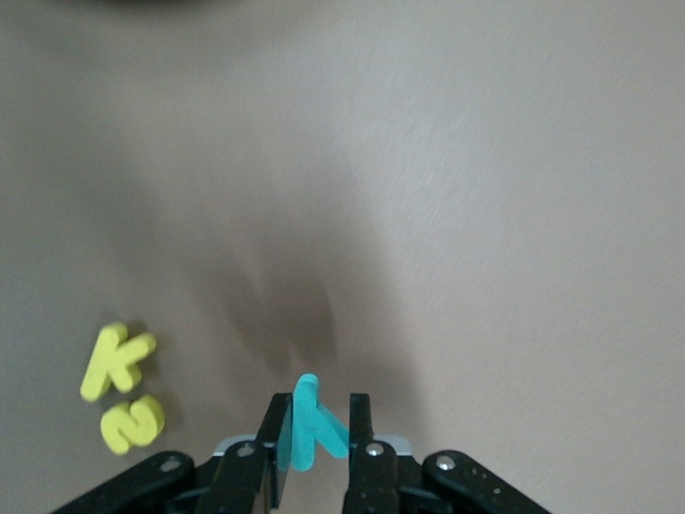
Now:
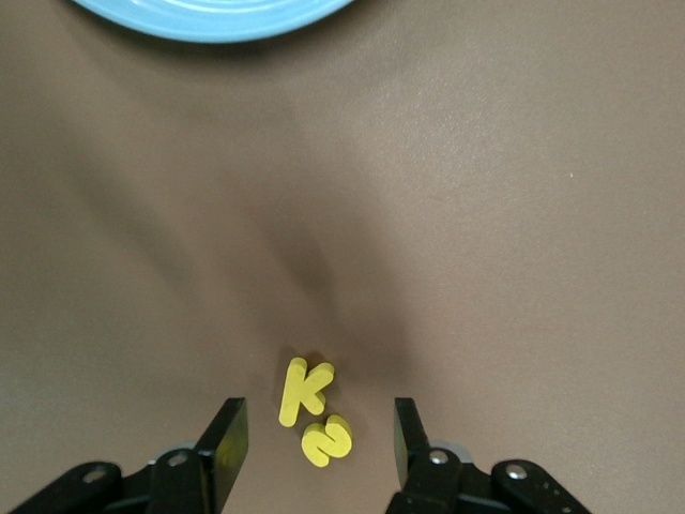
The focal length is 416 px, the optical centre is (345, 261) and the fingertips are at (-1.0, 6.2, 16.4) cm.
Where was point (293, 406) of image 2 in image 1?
[99, 378]
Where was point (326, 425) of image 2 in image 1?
[133, 405]
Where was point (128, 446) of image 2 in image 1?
out of view
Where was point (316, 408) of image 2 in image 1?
[123, 383]
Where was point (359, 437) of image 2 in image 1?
[171, 425]
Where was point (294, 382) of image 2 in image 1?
[104, 350]
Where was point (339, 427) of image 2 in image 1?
[146, 410]
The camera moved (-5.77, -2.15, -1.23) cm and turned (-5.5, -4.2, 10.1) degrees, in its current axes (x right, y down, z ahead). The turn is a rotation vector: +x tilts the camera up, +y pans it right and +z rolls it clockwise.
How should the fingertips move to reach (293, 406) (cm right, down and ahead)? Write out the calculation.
Match in image 1: (99, 378)
Lens distortion: small
With the camera's turn undone = (99, 378) rotated by (5.5, 4.2, -10.1) degrees = (163, 368)
Parallax in x = 163 - 293 = -130 px
Pixels from centre = 163 - 345 = -182 px
Depth = (focal length × move right - pixels from centre × move ahead) / parallax = (416 × (-5.77) - (-182) × (-1.23)) / (-130) = (-2400.32 - 223.86) / (-130) = -2624.18 / (-130) = 20.2 cm
Right of the camera = (x - centre x) × depth / focal length = (293 - 345) × 20.2 / 416 = -2.5 cm
Down from the camera = (y - centre y) × depth / focal length = (406 - 261) × 20.2 / 416 = 7.0 cm
Offset = (right, down, depth) - fingertips = (-2.5, 7.0, 20.2) - (-1.0, 6.2, 16.4) = (-1.5, 0.8, 3.8) cm
Between the fingers? no
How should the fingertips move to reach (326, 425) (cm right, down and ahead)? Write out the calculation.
Match in image 1: (133, 405)
Lens distortion: small
With the camera's turn undone = (133, 405) rotated by (5.5, 4.2, -10.1) degrees = (199, 388)
Parallax in x = 199 - 326 = -127 px
Pixels from centre = 199 - 345 = -146 px
Depth = (focal length × move right - pixels from centre × move ahead) / parallax = (416 × (-5.77) - (-146) × (-1.23)) / (-127) = (-2400.32 - 179.58) / (-127) = -2579.9 / (-127) = 20.3 cm
Right of the camera = (x - centre x) × depth / focal length = (326 - 345) × 20.3 / 416 = -0.9 cm
Down from the camera = (y - centre y) × depth / focal length = (425 - 261) × 20.3 / 416 = 8.0 cm
Offset = (right, down, depth) - fingertips = (-0.9, 8.0, 20.3) - (-1.0, 6.2, 16.4) = (0.1, 1.8, 3.9) cm
Between the fingers? no
